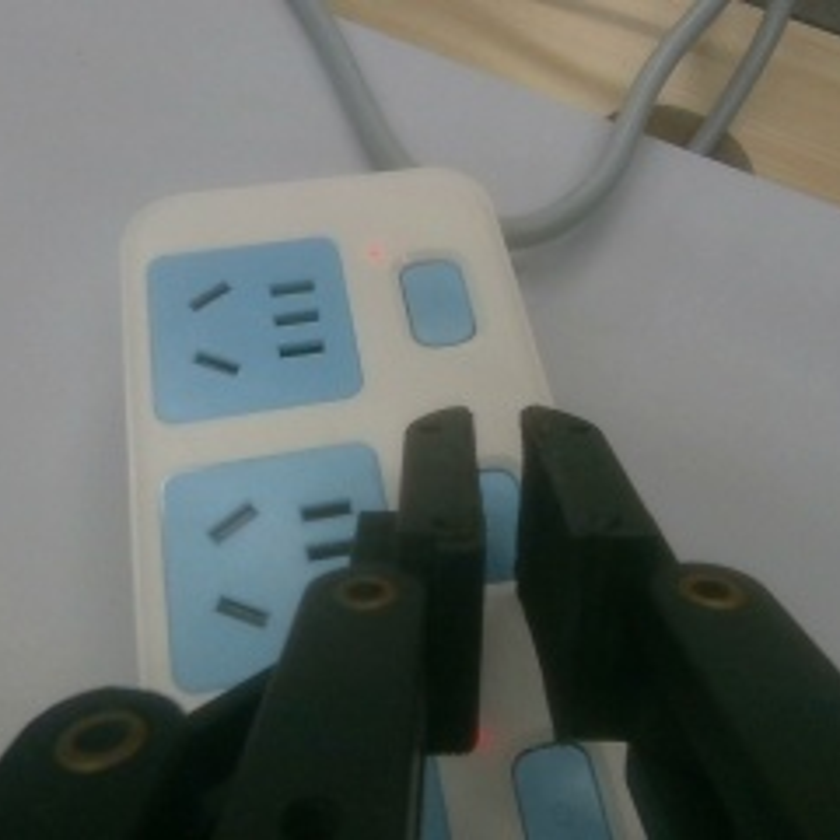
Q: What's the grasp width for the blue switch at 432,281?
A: 0.5 inches
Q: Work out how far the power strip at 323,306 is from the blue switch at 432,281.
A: 0.8 inches
